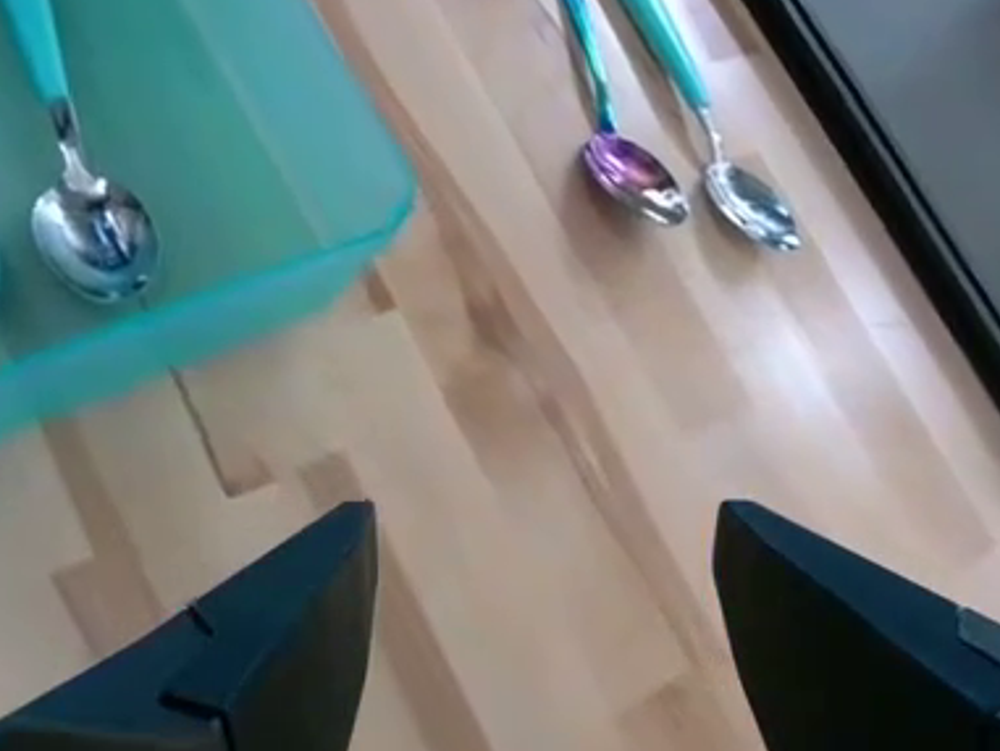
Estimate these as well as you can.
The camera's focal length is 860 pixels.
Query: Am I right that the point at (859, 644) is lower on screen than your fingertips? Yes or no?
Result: Yes.
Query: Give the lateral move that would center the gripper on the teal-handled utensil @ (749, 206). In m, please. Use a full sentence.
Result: The off-center distance of the teal-handled utensil @ (749, 206) from the gripper centerline is 0.110 meters to the right.
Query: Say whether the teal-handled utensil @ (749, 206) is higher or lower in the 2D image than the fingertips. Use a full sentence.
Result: In the 2D image, the teal-handled utensil @ (749, 206) appears higher than the fingertips.
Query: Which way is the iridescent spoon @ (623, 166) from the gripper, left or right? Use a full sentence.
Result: Relative to my fingers, the iridescent spoon @ (623, 166) is on my right.
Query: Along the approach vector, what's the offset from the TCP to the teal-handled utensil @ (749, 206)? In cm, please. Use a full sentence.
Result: The forward distance from the fingertips along the gripper's axis to the teal-handled utensil @ (749, 206) is 30.8 centimeters.
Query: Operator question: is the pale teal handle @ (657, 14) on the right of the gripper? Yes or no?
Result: yes
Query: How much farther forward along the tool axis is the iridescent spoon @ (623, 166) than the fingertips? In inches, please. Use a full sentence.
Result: Only counting the approach direction, the iridescent spoon @ (623, 166) is forward of the fingertip plane by 11.5 inches.
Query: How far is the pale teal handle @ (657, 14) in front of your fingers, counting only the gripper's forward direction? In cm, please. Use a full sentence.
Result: The axial distance from the jaws to the pale teal handle @ (657, 14) is 37.4 centimeters.
